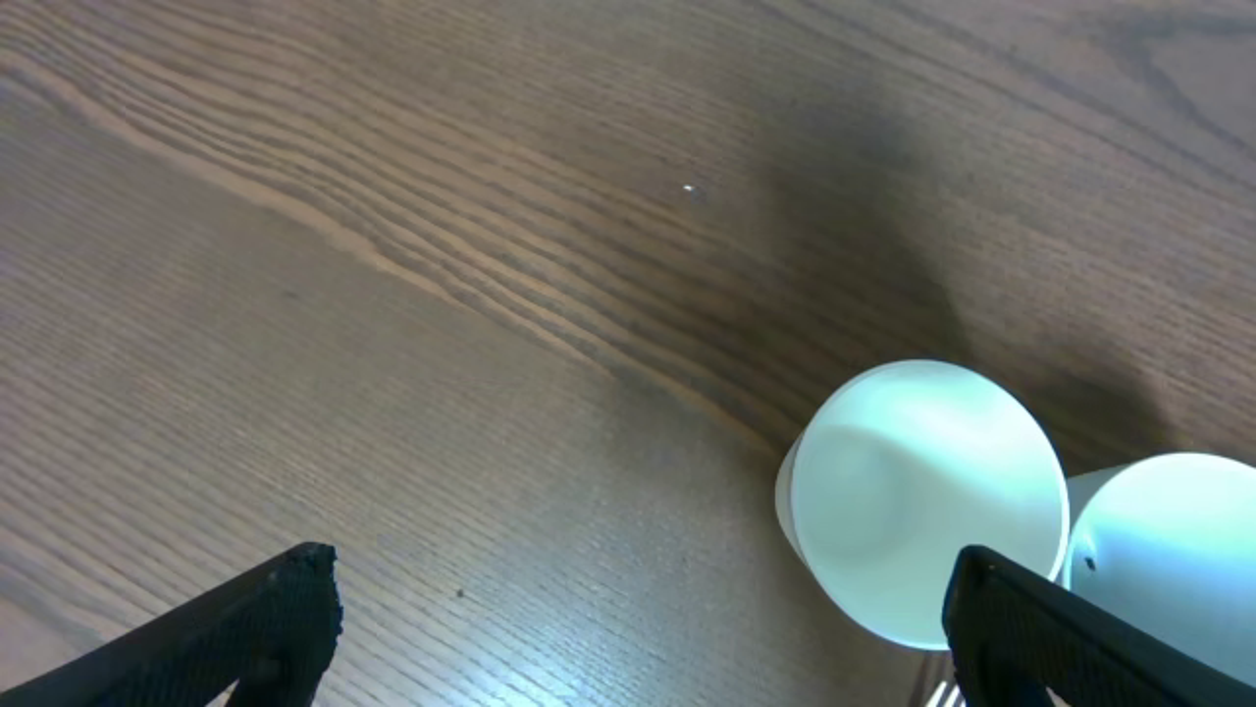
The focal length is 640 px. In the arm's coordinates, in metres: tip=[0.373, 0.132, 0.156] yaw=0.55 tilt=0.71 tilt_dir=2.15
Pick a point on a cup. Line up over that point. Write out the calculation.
Cup: at (923, 497)
Where the gripper would land: (638, 540)
Offset right in the image ≈ 0.113 m
Offset up in the image ≈ 0.018 m
Image right, in the arm's axes = (cos(yaw), sin(yaw)) = (cos(0.55), sin(0.55)) = (0.853, 0.523)
Image up, in the arm's axes = (-sin(yaw), cos(yaw)) = (-0.523, 0.853)
Move = offset right · image right + offset up · image up = 0.113 · (0.853, 0.523) + 0.018 · (-0.523, 0.853) = (0.087, 0.074) m
Goal = tip + move = (0.373, 0.132) + (0.087, 0.074) = (0.460, 0.206) m
Distance to move = √(0.087² + 0.074²) = 0.114 m
Lined up already (within 0.02 m)? 0.114 ≥ 0.02, so no
